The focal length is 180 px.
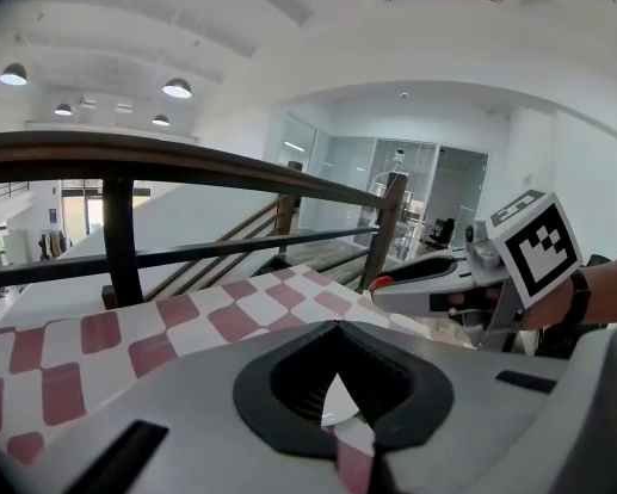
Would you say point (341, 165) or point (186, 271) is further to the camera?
point (341, 165)

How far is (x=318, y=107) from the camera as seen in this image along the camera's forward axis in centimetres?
303.6

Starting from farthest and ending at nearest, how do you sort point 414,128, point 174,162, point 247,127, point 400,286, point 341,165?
1. point 341,165
2. point 247,127
3. point 414,128
4. point 174,162
5. point 400,286

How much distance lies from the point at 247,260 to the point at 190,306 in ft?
6.552

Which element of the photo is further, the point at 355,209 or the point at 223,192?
the point at 355,209

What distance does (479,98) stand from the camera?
817mm

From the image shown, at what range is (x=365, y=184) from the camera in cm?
344.9

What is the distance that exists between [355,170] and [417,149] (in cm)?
134.7

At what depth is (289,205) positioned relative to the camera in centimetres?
232.0

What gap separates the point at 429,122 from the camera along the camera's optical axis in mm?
2294

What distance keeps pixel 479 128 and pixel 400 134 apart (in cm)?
141.6

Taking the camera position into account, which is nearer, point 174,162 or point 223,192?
point 174,162

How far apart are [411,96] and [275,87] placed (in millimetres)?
2353

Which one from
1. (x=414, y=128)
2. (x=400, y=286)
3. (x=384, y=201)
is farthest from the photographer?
(x=414, y=128)

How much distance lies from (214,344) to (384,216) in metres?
1.384

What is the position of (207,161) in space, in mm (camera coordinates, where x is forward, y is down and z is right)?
(330, -170, -212)

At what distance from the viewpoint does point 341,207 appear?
3.757 meters

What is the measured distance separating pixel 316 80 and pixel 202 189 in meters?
1.846

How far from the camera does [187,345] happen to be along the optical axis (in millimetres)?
230

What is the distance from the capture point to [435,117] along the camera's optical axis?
219.3cm

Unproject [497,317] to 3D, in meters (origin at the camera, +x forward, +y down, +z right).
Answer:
(0.096, 0.063, 0.152)

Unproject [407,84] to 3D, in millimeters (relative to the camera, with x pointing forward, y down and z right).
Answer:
(1096, -1474, 841)

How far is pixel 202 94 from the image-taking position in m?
3.777
